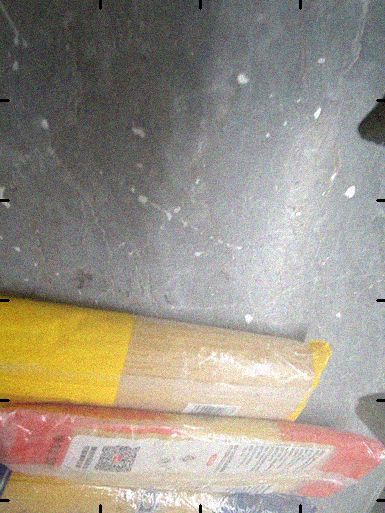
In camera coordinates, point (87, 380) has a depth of 173 mm.
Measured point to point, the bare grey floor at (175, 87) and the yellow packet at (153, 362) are 162 mm apart.
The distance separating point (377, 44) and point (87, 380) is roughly 255 mm.
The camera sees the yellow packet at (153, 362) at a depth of 179 mm.
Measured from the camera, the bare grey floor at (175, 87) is 159 mm away.
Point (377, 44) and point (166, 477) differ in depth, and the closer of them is point (377, 44).
